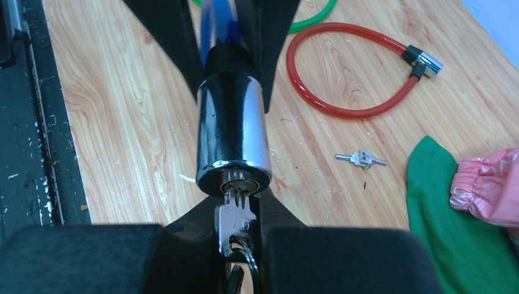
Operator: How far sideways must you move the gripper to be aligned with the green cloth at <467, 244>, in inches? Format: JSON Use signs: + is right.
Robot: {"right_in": 10.6}
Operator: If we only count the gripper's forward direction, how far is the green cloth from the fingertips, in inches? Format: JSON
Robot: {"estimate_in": 1.4}
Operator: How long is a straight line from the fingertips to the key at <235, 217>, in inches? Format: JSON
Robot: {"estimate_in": 2.6}
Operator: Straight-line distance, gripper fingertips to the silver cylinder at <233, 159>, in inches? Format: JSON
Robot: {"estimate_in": 2.8}
